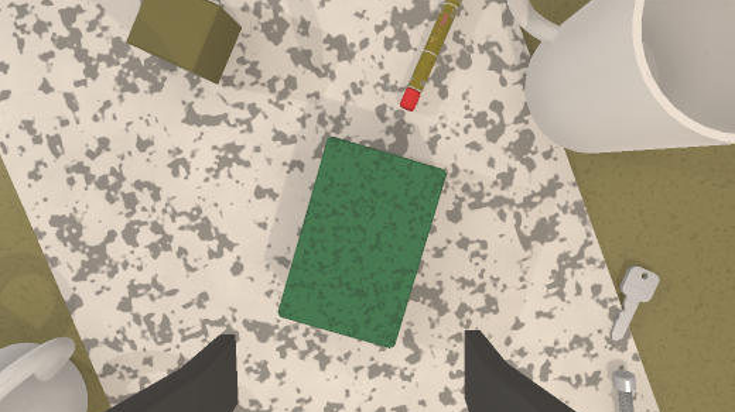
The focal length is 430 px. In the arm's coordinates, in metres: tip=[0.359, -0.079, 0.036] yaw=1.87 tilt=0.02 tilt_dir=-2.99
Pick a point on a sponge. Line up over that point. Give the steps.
Sponge: at (361, 241)
Spot straight below the gripper: (366, 270)
Gap right in the picture ≈ -0.002 m
Gap up in the picture ≈ 0.015 m
Picture right, in the arm's axes = (cos(yaw), sin(yaw)) = (cos(1.87), sin(1.87)) = (-0.295, 0.956)
Picture up, in the arm's axes = (-sin(yaw), cos(yaw)) = (-0.956, -0.295)
Move = gap right · picture right + gap up · picture up = -0.002 · (-0.295, 0.956) + 0.015 · (-0.956, -0.295) = (-0.014, -0.006) m
Target = tip + move = (0.359, -0.079) + (-0.014, -0.006) = (0.345, -0.085) m
Length of the move = √((-0.014)² + (-0.006)²) = 0.015 m
Lined up already (within 0.02 m)? 0.015 < 0.02, so yes
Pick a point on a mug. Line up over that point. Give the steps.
Mug: at (684, 40)
Spot straight below the gripper: (366, 270)
Gap right in the picture ≈ 0.167 m
Gap up in the picture ≈ 0.117 m
Picture right, in the arm's axes = (cos(yaw), sin(yaw)) = (cos(1.87), sin(1.87)) = (-0.295, 0.956)
Picture up, in the arm's axes = (-sin(yaw), cos(yaw)) = (-0.956, -0.295)
Move = gap right · picture right + gap up · picture up = 0.167 · (-0.295, 0.956) + 0.117 · (-0.956, -0.295) = (-0.161, 0.125) m
Target = tip + move = (0.359, -0.079) + (-0.161, 0.125) = (0.198, 0.046) m
Length of the move = √((-0.161)² + 0.125²) = 0.204 m
Lined up already (within 0.02 m)? 0.204 ≥ 0.02, so no
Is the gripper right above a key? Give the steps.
Key: at (632, 297)
Spot straight below the gripper: (366, 270)
Gap right in the picture ≈ 0.158 m
Gap up in the picture ≈ -0.026 m
Picture right, in the arm's axes = (cos(yaw), sin(yaw)) = (cos(1.87), sin(1.87)) = (-0.295, 0.956)
Picture up, in the arm's axes = (-sin(yaw), cos(yaw)) = (-0.956, -0.295)
Move = gap right · picture right + gap up · picture up = 0.158 · (-0.295, 0.956) + (-0.026) · (-0.956, -0.295) = (-0.022, 0.159) m
Target = tip + move = (0.359, -0.079) + (-0.022, 0.159) = (0.337, 0.080) m
Length of the move = √((-0.022)² + 0.159²) = 0.161 m
Lined up (within 0.02 m)? 0.161 ≥ 0.02, so no
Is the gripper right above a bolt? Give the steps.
Bolt: at (625, 398)
Spot straight below the gripper: (366, 270)
Gap right in the picture ≈ 0.152 m
Gap up in the picture ≈ -0.085 m
Picture right, in the arm's axes = (cos(yaw), sin(yaw)) = (cos(1.87), sin(1.87)) = (-0.295, 0.956)
Picture up, in the arm's axes = (-sin(yaw), cos(yaw)) = (-0.956, -0.295)
Move = gap right · picture right + gap up · picture up = 0.152 · (-0.295, 0.956) + (-0.085) · (-0.956, -0.295) = (0.036, 0.170) m
Target = tip + move = (0.359, -0.079) + (0.036, 0.170) = (0.395, 0.091) m
Length of the move = √(0.036² + 0.170²) = 0.174 m
Lined up (within 0.02 m)? 0.174 ≥ 0.02, so no
